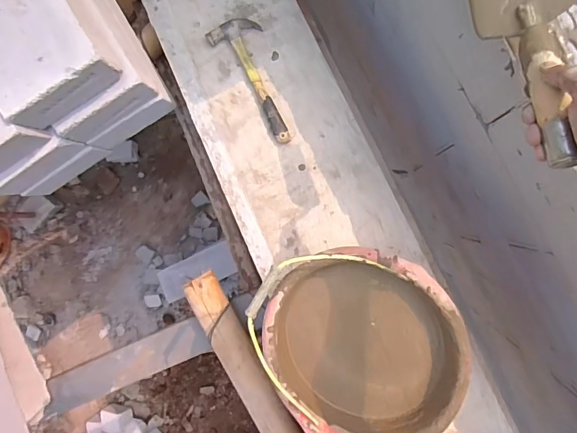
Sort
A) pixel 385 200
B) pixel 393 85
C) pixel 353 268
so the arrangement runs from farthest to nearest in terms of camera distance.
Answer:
pixel 393 85 → pixel 385 200 → pixel 353 268

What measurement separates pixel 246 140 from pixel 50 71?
0.36 metres

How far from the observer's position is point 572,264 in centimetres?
61.7

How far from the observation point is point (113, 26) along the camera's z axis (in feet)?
2.55

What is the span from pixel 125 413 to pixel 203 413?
456mm

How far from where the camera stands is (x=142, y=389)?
2400 millimetres

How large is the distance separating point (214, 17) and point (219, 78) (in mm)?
123

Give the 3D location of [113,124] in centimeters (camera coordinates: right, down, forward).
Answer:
(-35.8, -18.8, 83.4)

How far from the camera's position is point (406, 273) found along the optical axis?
59.5 centimetres

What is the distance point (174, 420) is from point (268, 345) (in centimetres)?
197.9

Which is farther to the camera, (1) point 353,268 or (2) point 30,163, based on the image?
(2) point 30,163

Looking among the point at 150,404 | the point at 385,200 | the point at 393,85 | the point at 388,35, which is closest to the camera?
the point at 385,200

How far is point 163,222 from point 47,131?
184.3cm

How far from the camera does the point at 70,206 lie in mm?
2607

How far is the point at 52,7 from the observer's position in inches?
25.61

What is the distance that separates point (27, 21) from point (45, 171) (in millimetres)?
325

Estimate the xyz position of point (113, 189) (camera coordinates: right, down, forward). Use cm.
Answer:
(-108.8, -17.0, 255.9)

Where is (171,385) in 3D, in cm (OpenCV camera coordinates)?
(-64.5, 92.2, 234.5)

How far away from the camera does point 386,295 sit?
648mm

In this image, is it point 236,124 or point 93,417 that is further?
point 93,417

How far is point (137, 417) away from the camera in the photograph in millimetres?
2343

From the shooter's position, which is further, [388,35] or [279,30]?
[388,35]

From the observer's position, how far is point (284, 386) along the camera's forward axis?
1.992ft
